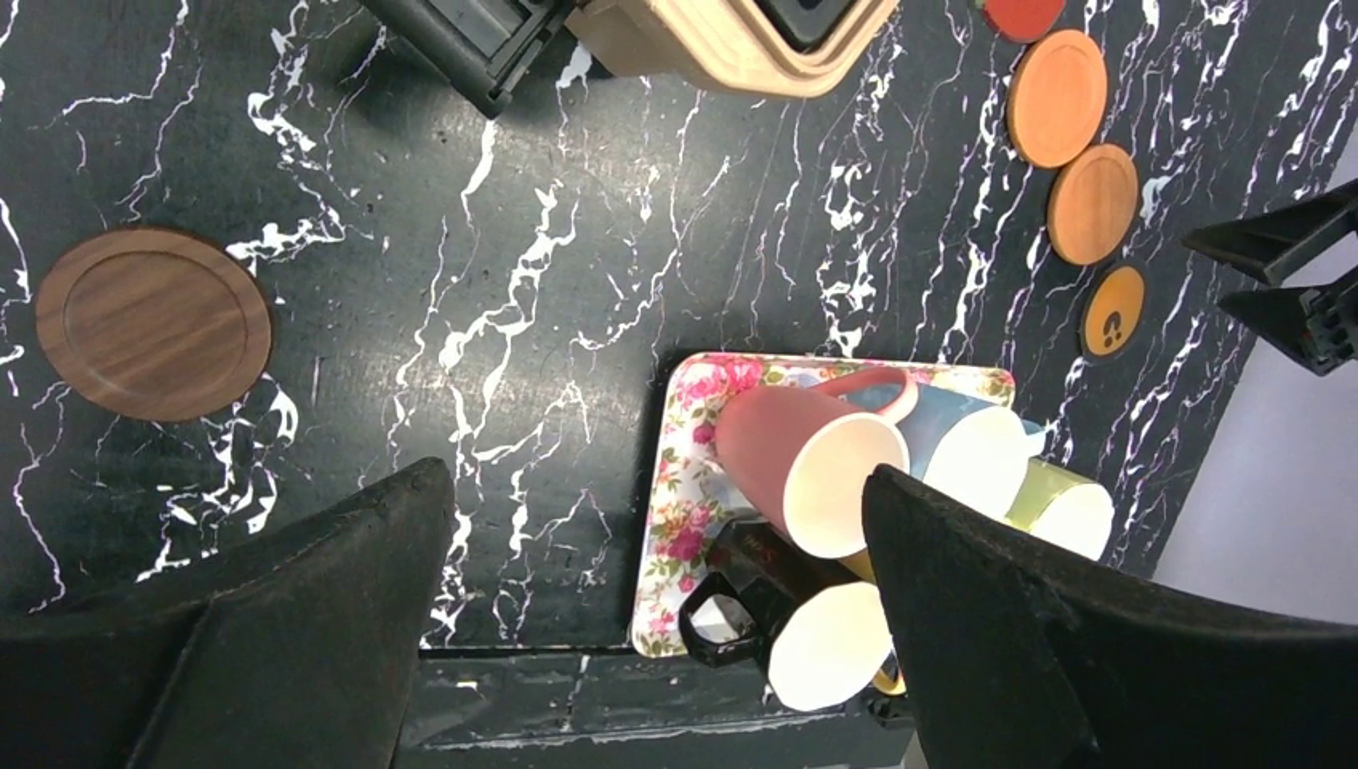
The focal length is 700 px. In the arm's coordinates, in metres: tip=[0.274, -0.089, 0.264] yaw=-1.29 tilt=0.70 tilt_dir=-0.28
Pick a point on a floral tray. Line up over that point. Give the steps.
Floral tray: at (695, 497)
Spot straight below the gripper: (469, 296)
Offset right in the picture ≈ 0.134 m
Offset up in the picture ≈ -0.142 m
Picture right, in the arm's axes = (cos(yaw), sin(yaw)) = (cos(-1.29), sin(-1.29)) = (0.277, -0.961)
Picture up, in the arm's axes = (-sin(yaw), cos(yaw)) = (0.961, 0.277)
Move = offset right × picture right + offset up × picture up = 0.134 × (0.277, -0.961) + (-0.142) × (0.961, 0.277) = (-0.099, -0.168) m
Goal = tip + move = (0.274, -0.089) + (-0.099, -0.168) = (0.175, -0.257) m
Distance to move = √((-0.099)² + (-0.168)²) = 0.195 m
Lined up to begin with (within 0.02 m)? 0.195 ≥ 0.02, so no
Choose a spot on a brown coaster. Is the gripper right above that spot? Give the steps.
Brown coaster: at (152, 308)
Spot straight below the gripper: (469, 296)
Offset right in the picture ≈ -0.141 m
Offset up in the picture ≈ 0.004 m
Picture right, in the arm's axes = (cos(yaw), sin(yaw)) = (cos(-1.29), sin(-1.29)) = (0.277, -0.961)
Picture up, in the arm's axes = (-sin(yaw), cos(yaw)) = (0.961, 0.277)
Move = offset right × picture right + offset up × picture up = -0.141 × (0.277, -0.961) + 0.004 × (0.961, 0.277) = (-0.035, 0.137) m
Goal = tip + move = (0.274, -0.089) + (-0.035, 0.137) = (0.239, 0.048) m
Distance to move = √((-0.035)² + 0.137²) = 0.141 m
Lined up (within 0.02 m)? 0.141 ≥ 0.02, so no
